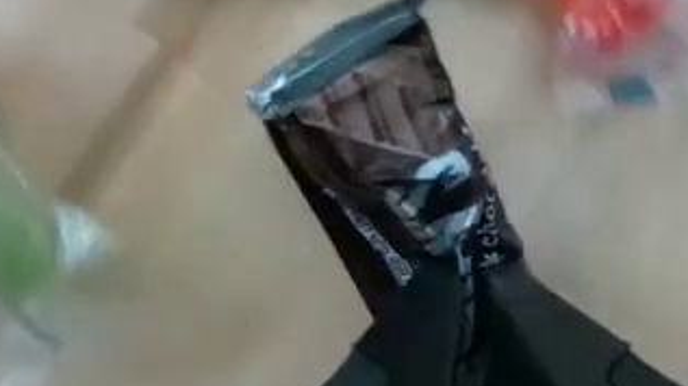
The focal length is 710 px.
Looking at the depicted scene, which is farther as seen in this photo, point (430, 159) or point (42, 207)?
point (42, 207)

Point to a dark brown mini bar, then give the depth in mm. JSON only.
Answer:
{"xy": [383, 142], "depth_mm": 99}

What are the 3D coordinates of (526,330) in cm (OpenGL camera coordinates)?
(2.1, -1.6, -7.9)

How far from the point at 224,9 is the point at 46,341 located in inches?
2.45

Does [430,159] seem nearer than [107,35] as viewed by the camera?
Yes

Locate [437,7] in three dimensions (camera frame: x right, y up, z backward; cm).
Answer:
(1.6, 3.2, -11.8)

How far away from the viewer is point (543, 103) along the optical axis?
0.12 m

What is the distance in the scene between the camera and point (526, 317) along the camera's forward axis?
82mm

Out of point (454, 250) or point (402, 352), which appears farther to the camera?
point (454, 250)

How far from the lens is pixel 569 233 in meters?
0.12

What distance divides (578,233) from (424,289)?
0.118 ft

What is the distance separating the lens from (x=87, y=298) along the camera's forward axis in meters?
0.12

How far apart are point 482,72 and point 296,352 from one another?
56mm

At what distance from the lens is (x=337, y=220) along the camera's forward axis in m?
0.10

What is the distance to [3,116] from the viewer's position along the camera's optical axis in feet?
0.40

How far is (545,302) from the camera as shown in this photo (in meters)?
0.09

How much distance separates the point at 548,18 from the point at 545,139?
2.1 cm

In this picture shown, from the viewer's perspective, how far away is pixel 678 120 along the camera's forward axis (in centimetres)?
11.4
